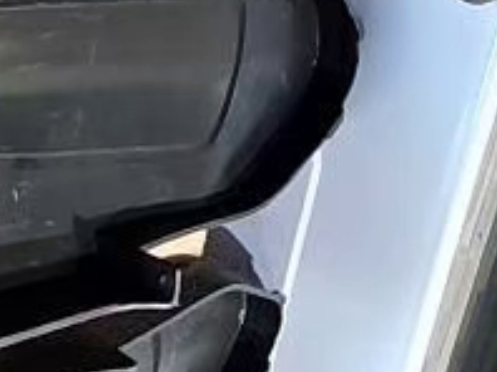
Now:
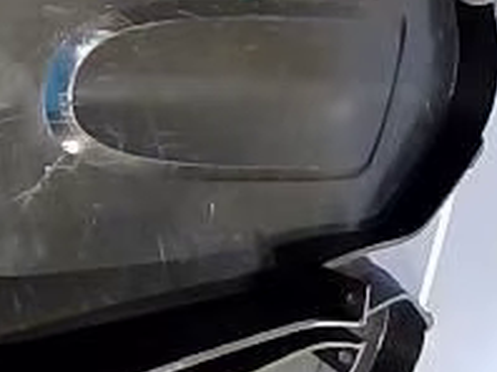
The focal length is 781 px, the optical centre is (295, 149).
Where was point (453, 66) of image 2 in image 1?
[309, 41]
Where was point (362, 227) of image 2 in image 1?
[210, 201]
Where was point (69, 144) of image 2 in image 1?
out of view
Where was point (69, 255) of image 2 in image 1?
out of view
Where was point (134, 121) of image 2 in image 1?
out of view
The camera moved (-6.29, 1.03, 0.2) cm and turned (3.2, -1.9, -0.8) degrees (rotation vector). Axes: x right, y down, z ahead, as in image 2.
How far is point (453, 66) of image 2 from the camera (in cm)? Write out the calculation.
Match in image 1: (309, 41)
Lens distortion: small
Without the rotation = (309, 41) rotated by (-3.2, 1.9, 0.8) degrees = (336, 85)
Parallax in x = 336 - 453 = -117 px
Pixels from centre = 336 - 295 = 41 px
Depth = (focal length * move right - pixels from centre * move ahead) / parallax = (781 * (-6.29) - 41 * 0.2) / (-117) = (-4912.49 - 8.2) / (-117) = -4920.69 / (-117) = 42.1 cm
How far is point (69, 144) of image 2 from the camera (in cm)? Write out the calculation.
Match in image 1: out of view, so can't triangulate
Depth by eye ~ 23.0 cm
